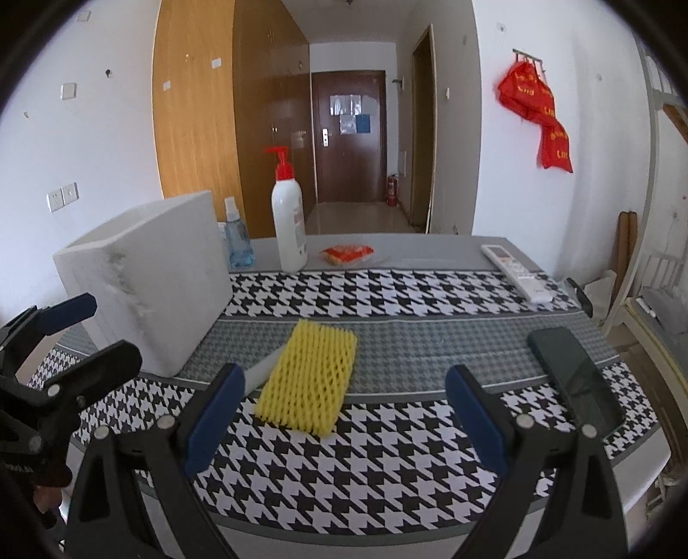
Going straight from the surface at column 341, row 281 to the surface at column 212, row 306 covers 18.9cm.
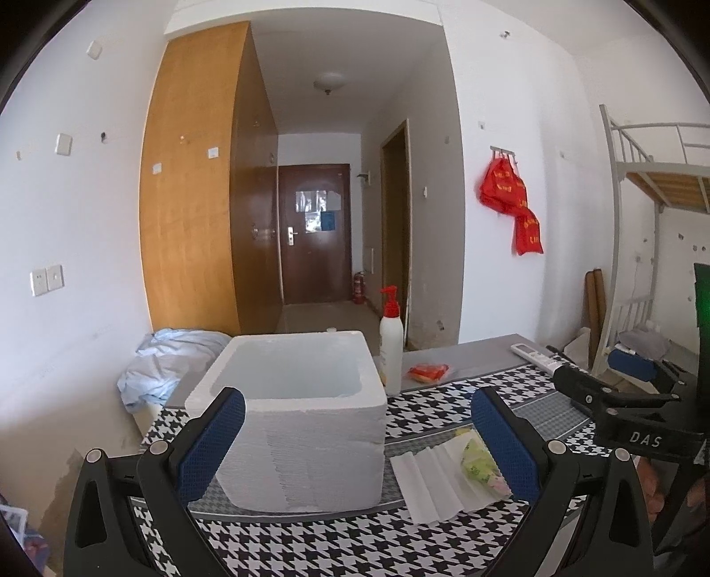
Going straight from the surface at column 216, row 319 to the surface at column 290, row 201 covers 270.2cm.
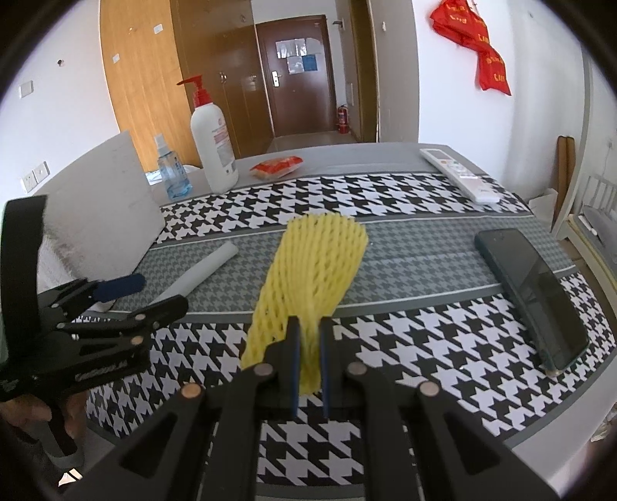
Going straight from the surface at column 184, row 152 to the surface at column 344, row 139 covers 236.7cm.
